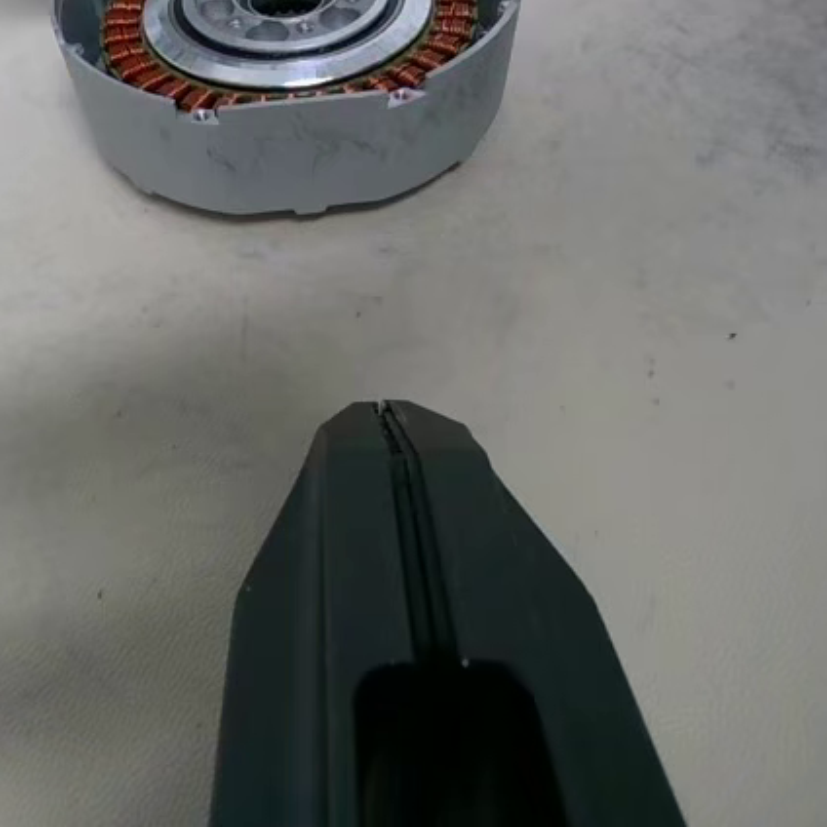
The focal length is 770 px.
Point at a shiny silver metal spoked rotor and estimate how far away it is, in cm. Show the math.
Position in the image: (305, 8)
Endpoints: (145, 10), (432, 10)
Size in the image = 432 - 145 = 287 px
Actual size: about 5.9 cm
Depth = focal length * actual size / size in the image = 770 * 5.9 / 287 = 15.8 cm
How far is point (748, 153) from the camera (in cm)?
15.5
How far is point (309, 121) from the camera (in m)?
0.129
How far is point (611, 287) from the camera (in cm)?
13.7
